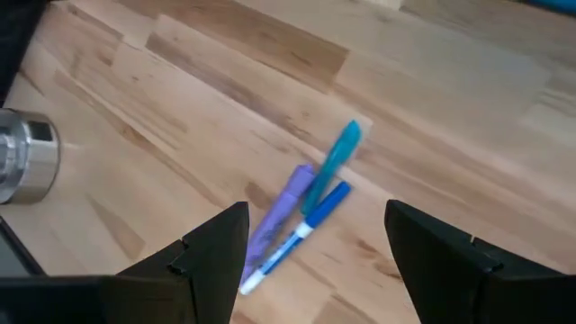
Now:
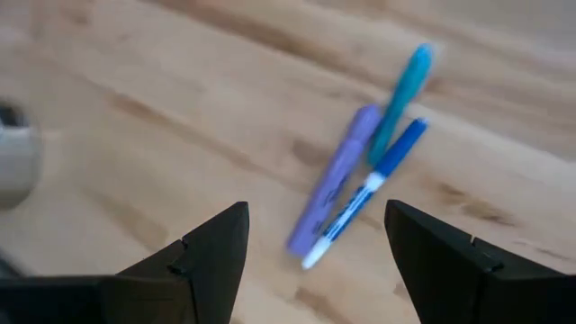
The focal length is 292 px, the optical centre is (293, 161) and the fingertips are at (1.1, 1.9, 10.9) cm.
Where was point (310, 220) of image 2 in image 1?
[248, 253]
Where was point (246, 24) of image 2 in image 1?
[225, 82]
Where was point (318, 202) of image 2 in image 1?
[257, 238]
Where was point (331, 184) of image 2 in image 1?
[269, 225]
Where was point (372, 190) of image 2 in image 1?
[300, 236]
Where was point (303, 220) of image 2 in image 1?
[245, 251]
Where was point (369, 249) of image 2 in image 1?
[294, 286]
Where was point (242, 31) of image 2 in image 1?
[221, 87]
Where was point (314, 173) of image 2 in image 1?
[260, 212]
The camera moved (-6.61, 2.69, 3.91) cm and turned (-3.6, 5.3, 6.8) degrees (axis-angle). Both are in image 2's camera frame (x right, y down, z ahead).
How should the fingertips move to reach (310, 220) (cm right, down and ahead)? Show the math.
In image 1: (248, 253)
Lens distortion: small
With the camera's turn undone = (248, 253) rotated by (3.6, -5.3, -6.8) degrees = (231, 241)
Disparity in x = 231 - 310 = -79 px
Pixels from centre = 231 - 293 = -62 px
Depth = (focal length * move right - pixels from centre * move ahead) / disparity = (292 * (-6.61) - (-62) * 3.91) / (-79) = (-1930.12 - (-242.42)) / (-79) = -1687.7 / (-79) = 21.4 cm
Right of the camera = (x - centre x) * depth / focal length = (310 - 293) * 21.4 / 292 = 1.2 cm
Down from the camera = (y - centre y) * depth / focal length = (220 - 161) * 21.4 / 292 = 4.3 cm
Offset = (right, down, depth) - fingertips = (1.2, 4.3, 21.4) - (1.1, 1.9, 10.9) = (0.1, 2.4, 10.5) cm
Between the fingers? no
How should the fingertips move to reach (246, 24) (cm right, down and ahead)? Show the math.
In image 1: (225, 82)
Lens distortion: small
With the camera's turn undone = (225, 82) rotated by (3.6, -5.3, -6.8) degrees = (184, 70)
Disparity in x = 184 - 246 = -62 px
Pixels from centre = 184 - 293 = -109 px
Depth = (focal length * move right - pixels from centre * move ahead) / disparity = (292 * (-6.61) - (-109) * 3.91) / (-62) = (-1930.12 - (-426.19)) / (-62) = -1503.93 / (-62) = 24.3 cm
Right of the camera = (x - centre x) * depth / focal length = (246 - 293) * 24.3 / 292 = -3.9 cm
Down from the camera = (y - centre y) * depth / focal length = (24 - 161) * 24.3 / 292 = -11.4 cm
Offset = (right, down, depth) - fingertips = (-3.9, -11.4, 24.3) - (1.1, 1.9, 10.9) = (-5.0, -13.3, 13.4) cm
Between the fingers? no
